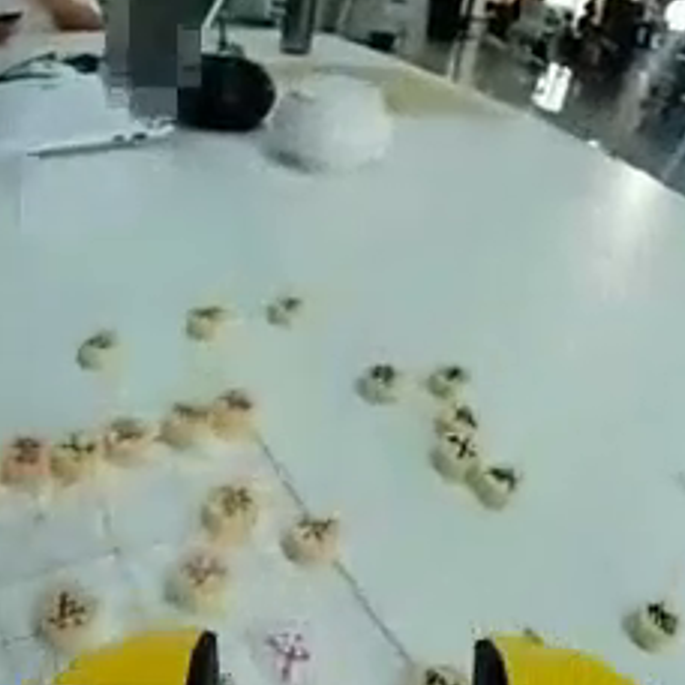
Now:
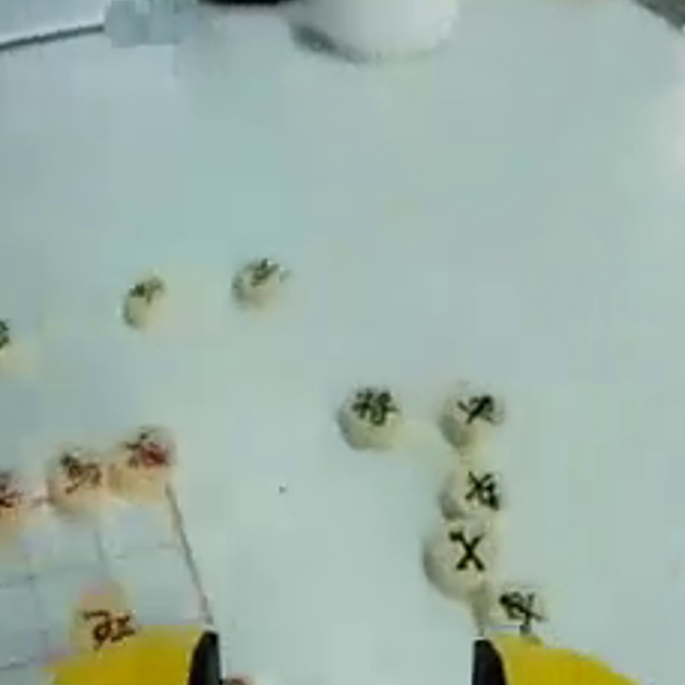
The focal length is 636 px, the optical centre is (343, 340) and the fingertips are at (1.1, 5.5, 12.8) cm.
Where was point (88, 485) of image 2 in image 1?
[198, 426]
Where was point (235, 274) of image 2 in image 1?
[269, 304]
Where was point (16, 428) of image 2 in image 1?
[126, 397]
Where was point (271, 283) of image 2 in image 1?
[295, 308]
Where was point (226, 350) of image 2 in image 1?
[271, 349]
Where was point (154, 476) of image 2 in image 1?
[244, 421]
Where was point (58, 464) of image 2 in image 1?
[172, 412]
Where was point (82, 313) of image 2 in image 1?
[149, 328]
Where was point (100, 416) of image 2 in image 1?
[190, 389]
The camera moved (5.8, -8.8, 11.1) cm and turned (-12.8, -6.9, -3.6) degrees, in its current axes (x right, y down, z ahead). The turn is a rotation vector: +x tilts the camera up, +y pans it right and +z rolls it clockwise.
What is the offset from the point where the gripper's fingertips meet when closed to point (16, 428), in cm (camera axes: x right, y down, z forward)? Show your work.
Match in image 1: (126, 397)
Lens distortion: too large to triangulate
Depth by eye ~ 23.9 cm
Right of the camera ~ -13.7 cm
Down from the camera ~ 3.7 cm
Offset = (right, down, depth) - fingertips = (-13.7, 3.7, 23.9) - (1.1, 5.5, 12.8) = (-14.8, -1.8, 11.1) cm
Between the fingers? no
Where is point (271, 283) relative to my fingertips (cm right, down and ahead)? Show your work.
Match in image 1: (295, 308)
Lens distortion: small
With the camera's turn undone = (295, 308) rotated by (12.8, 6.9, 3.6) degrees = (378, 161)
Shift in y = 161 - 283 = -122 px
Pixels from centre = 161 - 340 = -179 px
Depth = (focal length * move down - pixels from centre * move ahead) / shift = (636 * (-8.8) - (-179) * 11.1) / (-122) = (-5596.8 - (-1986.9)) / (-122) = -3609.9 / (-122) = 29.6 cm
Right of the camera = (x - centre x) * depth / focal length = (271 - 343) * 29.6 / 636 = -3.4 cm
Down from the camera = (y - centre y) * depth / focal length = (283 - 340) * 29.6 / 636 = -2.7 cm
Offset = (right, down, depth) - fingertips = (-3.4, -2.7, 29.6) - (1.1, 5.5, 12.8) = (-4.5, -8.2, 16.8) cm
Between the fingers? no
